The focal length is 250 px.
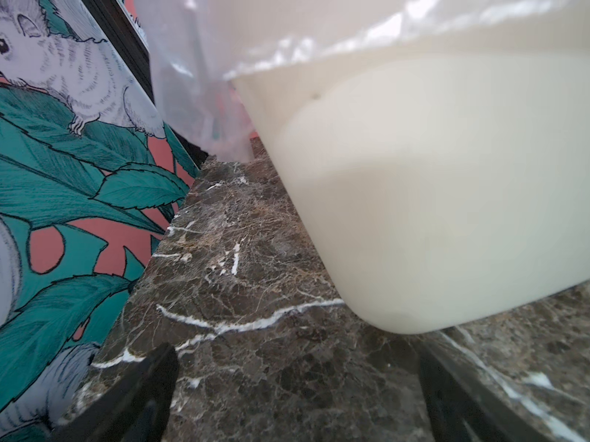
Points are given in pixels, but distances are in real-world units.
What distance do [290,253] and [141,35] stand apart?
16.22 inches

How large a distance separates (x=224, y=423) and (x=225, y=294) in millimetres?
98

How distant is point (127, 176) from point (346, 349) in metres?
0.378

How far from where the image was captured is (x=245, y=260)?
266 millimetres

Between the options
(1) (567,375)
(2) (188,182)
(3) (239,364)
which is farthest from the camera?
(2) (188,182)

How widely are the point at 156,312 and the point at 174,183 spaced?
267mm

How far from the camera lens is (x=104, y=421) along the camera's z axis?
0.216 feet

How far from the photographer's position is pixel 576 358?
0.136m

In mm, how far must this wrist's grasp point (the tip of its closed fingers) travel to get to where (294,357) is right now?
101

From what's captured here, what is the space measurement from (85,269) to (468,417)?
0.385 m

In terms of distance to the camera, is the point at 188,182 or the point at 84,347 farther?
the point at 188,182

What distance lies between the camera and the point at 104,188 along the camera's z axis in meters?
0.337

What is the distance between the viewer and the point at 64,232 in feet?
0.946

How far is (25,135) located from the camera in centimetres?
26.4

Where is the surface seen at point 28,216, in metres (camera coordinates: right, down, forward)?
(-0.280, -0.004, 0.260)

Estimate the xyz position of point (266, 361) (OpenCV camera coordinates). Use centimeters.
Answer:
(-2.2, 9.9, 19.1)

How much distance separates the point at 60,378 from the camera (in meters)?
0.273

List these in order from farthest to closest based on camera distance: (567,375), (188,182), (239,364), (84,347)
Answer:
(188,182) > (84,347) > (239,364) > (567,375)

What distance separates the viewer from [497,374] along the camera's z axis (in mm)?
142

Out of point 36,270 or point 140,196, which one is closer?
point 36,270

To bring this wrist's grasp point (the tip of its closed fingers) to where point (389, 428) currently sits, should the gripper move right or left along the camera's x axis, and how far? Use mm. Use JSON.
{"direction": "right", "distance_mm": 55}

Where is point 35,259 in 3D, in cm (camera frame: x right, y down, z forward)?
(-27.3, 3.7, 26.2)

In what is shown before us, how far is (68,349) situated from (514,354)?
0.409m

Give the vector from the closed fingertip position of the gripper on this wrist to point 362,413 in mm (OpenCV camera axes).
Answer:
(41, 60, 57)

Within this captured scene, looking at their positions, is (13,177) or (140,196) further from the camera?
(140,196)

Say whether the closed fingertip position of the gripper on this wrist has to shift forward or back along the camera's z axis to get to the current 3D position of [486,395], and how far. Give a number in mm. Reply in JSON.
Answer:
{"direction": "back", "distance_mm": 28}

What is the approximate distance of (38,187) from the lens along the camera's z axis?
0.885 ft
